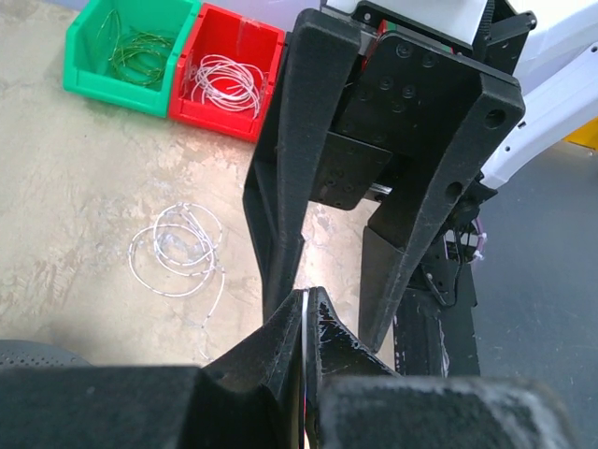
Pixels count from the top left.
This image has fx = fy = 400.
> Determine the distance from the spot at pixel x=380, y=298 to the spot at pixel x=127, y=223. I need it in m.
0.374 metres.
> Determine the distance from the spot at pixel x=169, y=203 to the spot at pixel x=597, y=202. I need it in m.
0.757 metres.
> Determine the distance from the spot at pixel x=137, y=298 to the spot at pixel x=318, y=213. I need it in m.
0.242 metres.
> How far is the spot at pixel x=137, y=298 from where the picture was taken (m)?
0.427 metres.
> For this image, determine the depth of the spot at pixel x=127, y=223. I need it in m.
0.466 metres.
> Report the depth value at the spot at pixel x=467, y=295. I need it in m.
0.526 metres.
